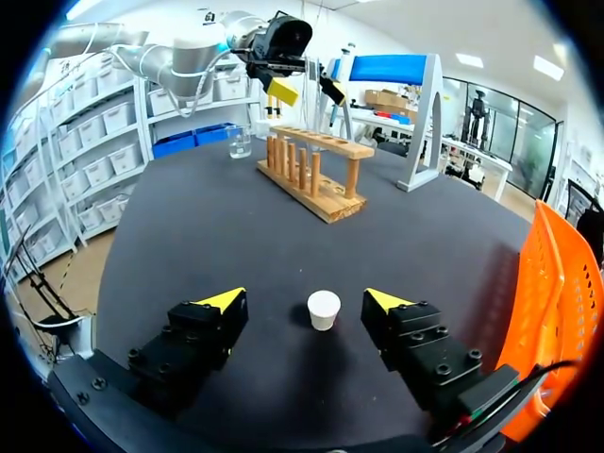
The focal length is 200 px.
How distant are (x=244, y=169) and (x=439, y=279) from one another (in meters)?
0.397

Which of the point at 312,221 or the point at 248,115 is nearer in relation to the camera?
the point at 312,221

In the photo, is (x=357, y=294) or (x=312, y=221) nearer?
(x=357, y=294)

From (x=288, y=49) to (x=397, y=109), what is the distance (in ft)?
10.630

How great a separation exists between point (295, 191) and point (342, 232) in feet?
0.328

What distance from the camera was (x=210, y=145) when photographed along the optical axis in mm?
653

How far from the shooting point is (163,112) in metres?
1.199

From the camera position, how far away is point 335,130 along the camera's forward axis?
293.0 centimetres

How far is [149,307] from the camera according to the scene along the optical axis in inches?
5.09

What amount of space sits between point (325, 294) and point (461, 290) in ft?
0.470

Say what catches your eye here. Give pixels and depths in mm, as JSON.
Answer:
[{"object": "table", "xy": [189, 236], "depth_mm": 217}]

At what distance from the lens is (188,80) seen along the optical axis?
275mm

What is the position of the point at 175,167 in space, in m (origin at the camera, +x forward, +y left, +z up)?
(0.460, 0.369, 0.150)

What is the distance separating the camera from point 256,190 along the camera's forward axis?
1.040 feet

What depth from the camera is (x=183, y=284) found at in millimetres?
157

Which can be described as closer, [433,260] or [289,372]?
[289,372]

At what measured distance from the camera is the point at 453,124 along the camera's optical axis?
388.7 cm

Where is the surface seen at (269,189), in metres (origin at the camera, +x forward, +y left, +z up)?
(0.319, 0.060, 0.051)
